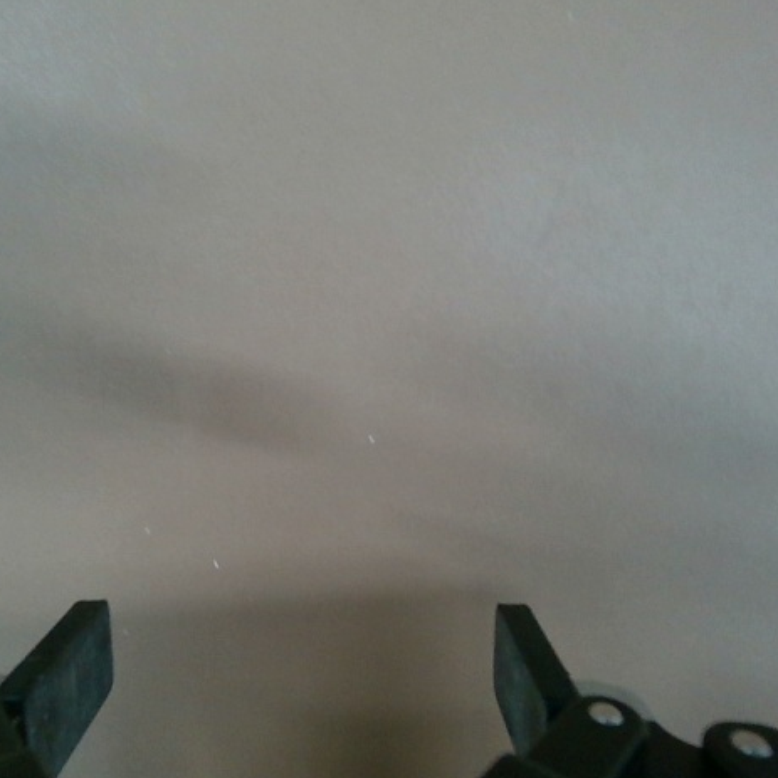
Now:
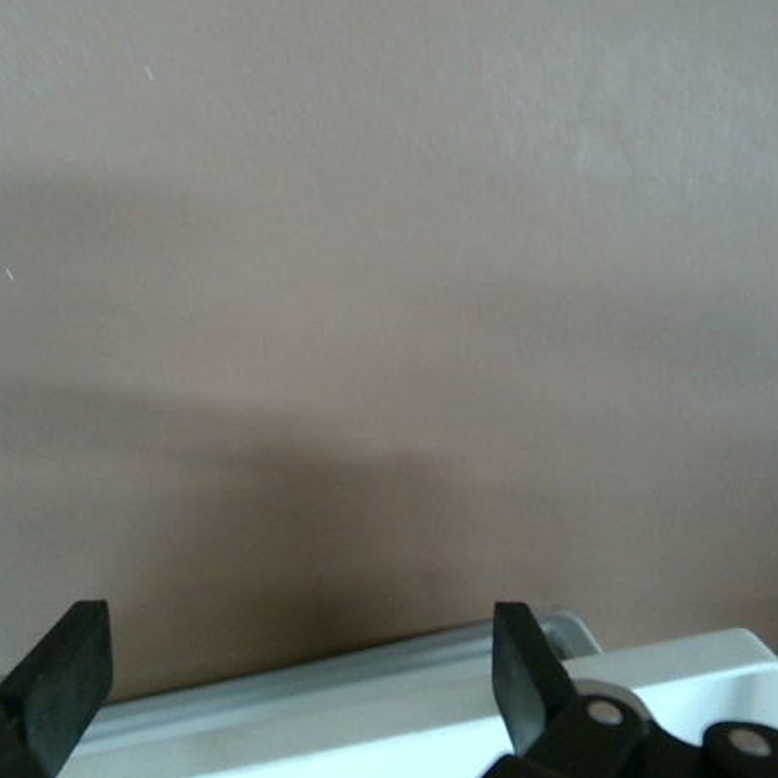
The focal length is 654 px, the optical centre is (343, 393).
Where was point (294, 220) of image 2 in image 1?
[459, 558]
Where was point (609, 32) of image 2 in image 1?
[733, 461]
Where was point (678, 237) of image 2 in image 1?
[759, 609]
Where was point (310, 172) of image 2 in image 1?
[480, 526]
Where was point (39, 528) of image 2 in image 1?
[182, 756]
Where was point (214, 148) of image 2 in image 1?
[409, 499]
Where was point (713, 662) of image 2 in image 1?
out of view
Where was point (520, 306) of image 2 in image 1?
[623, 642]
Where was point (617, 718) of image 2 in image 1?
on the gripper
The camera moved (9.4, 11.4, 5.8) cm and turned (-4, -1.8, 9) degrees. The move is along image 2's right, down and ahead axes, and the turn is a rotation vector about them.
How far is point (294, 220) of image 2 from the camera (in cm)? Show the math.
In image 1: (459, 558)
Lens distortion: small
Corrected for the turn = (459, 558) rotated by (4, 1.8, -9) degrees = (499, 490)
Disparity in y = 490 − 220 = 270 px
Pixels from centre = 490 − 393 = 97 px
Depth = (focal length × move down − pixels from centre × move ahead) / disparity = (654 × 11.4 − 97 × 5.8) / 270 = (7455.6 − 562.6) / 270 = 6893 / 270 = 25.5 cm
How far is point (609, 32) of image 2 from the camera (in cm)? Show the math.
In image 1: (733, 461)
Lens distortion: small
Corrected for the turn = (733, 461) rotated by (4, 1.8, -9) degrees = (763, 352)
Disparity in y = 352 − 32 = 320 px
Pixels from centre = 352 − 393 = -41 px
Depth = (focal length × move down − pixels from centre × move ahead) / disparity = (654 × 11.4 − (-41) × 5.8) / 320 = (7455.6 − (-237.8)) / 320 = 7693.4 / 320 = 24.0 cm
